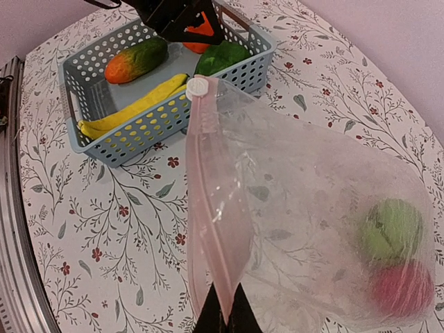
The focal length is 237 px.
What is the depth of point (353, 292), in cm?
23.2
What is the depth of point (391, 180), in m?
0.29
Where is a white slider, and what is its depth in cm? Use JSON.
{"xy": [197, 86], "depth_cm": 15.1}
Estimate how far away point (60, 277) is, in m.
0.26
